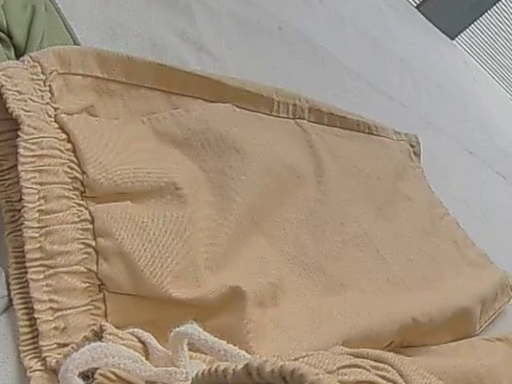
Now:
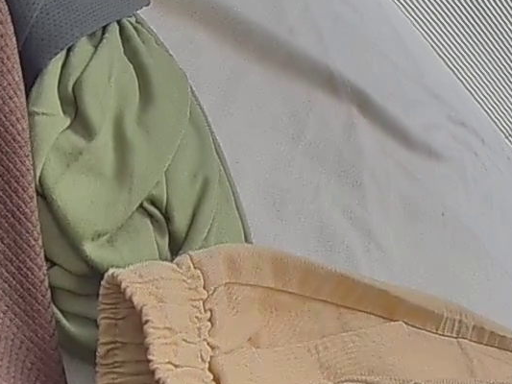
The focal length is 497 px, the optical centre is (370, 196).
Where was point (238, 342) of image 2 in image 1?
[77, 109]
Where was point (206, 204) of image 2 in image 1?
[36, 23]
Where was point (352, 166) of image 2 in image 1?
out of view
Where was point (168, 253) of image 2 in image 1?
[14, 57]
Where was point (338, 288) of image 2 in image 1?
[160, 75]
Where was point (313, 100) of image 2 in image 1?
out of view
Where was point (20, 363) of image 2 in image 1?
out of view
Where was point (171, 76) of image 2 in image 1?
out of view
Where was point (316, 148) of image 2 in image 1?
out of view
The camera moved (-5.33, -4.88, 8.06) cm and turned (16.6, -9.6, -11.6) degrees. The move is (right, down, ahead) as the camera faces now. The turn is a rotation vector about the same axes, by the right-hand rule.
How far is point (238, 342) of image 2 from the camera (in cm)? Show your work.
In image 1: (77, 109)
Lens distortion: too large to triangulate
Depth ~ 16.1 cm
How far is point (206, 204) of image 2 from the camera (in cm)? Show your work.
In image 1: (36, 23)
Lens distortion: too large to triangulate
Depth ~ 17.5 cm
